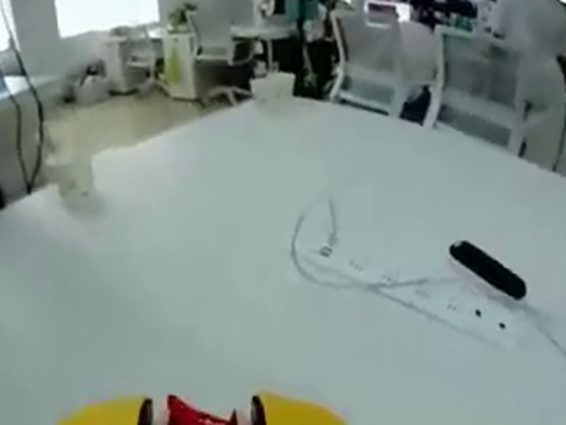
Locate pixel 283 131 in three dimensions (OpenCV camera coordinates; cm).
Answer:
(0.4, -17.7, 80.1)

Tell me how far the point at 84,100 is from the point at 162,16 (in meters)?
1.847

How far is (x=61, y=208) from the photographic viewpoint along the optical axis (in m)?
0.511

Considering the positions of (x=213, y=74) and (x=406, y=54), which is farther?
(x=213, y=74)

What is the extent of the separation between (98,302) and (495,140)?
5.618 ft

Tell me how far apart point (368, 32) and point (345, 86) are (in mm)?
379

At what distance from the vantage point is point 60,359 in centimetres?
28.2

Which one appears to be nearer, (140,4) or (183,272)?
(183,272)

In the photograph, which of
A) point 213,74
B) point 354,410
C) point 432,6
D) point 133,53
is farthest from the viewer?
point 432,6

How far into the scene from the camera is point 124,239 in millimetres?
451

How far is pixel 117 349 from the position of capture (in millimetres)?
303

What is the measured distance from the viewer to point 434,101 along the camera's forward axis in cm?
165.8

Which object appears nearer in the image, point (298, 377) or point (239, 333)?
point (298, 377)

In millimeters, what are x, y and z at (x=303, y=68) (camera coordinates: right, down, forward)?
(289, -1616, 3974)

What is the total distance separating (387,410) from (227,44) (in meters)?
3.609

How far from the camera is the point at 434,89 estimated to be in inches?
64.43

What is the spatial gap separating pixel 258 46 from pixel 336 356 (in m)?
3.986

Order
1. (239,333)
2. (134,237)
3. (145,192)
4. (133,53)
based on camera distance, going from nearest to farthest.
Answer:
(239,333), (134,237), (145,192), (133,53)

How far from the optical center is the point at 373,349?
32.4cm

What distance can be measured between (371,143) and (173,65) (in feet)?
11.740

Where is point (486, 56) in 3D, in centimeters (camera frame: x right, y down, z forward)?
(93.7, -67.4, 135.3)

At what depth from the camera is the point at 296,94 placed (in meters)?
3.902

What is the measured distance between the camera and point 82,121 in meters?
3.426
